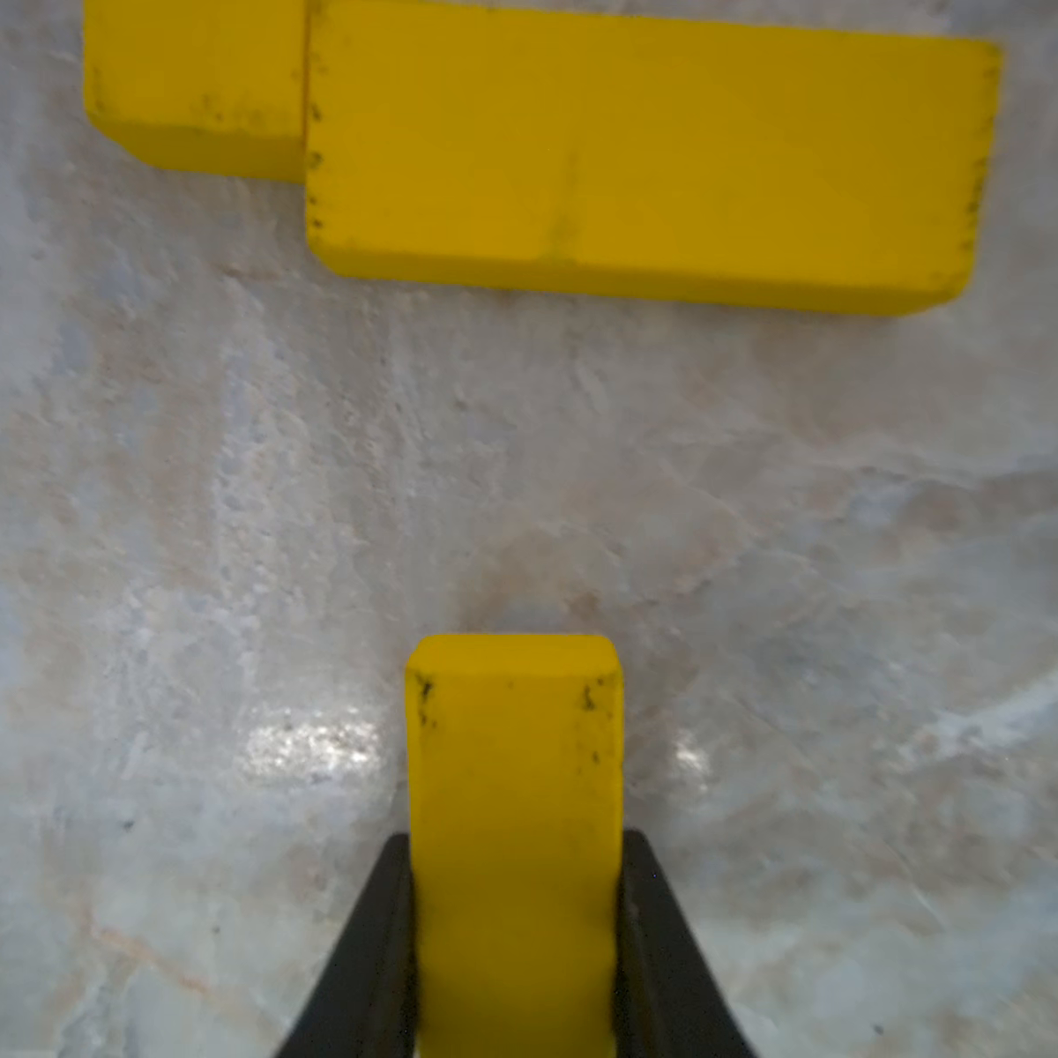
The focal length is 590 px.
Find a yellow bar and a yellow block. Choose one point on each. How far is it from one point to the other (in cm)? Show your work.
Yellow bar: at (191, 68), depth ≈ 7.9 cm
Yellow block: at (515, 703), depth ≈ 7.9 cm
Offset across the image ≈ 9.0 cm
Depth offset = 7.9 - 7.9 = 0.0 cm
Distance = √(offset across the image² + depth offset²) = √(9.0² + 0.0²) = 9.0 cm
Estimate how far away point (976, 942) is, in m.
0.11
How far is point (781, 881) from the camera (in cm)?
10.7
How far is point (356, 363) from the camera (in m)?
0.10
